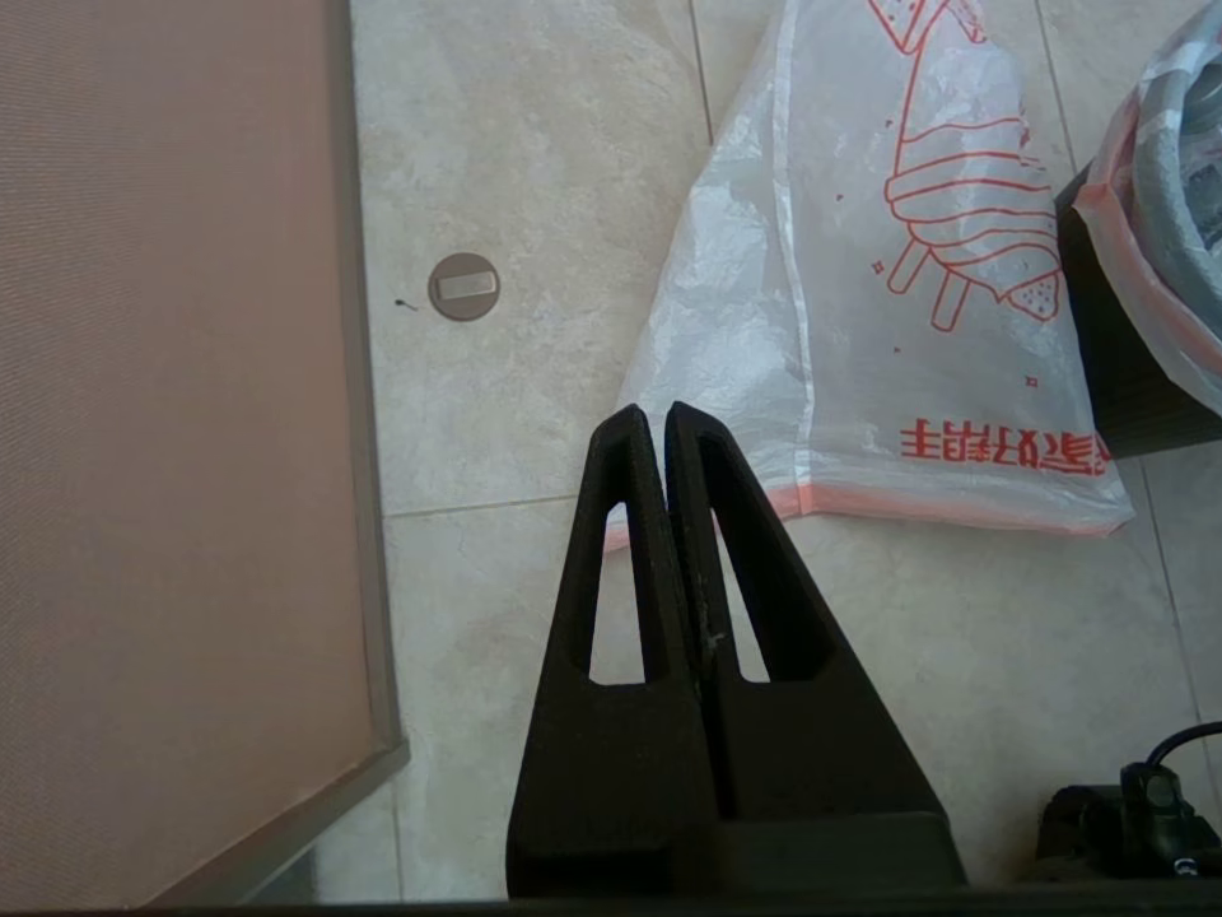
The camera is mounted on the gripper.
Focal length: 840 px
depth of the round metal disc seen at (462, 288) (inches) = 27.4
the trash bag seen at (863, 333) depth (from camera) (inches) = 22.7
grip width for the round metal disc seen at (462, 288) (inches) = 2.3
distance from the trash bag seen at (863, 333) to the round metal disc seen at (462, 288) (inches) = 12.8
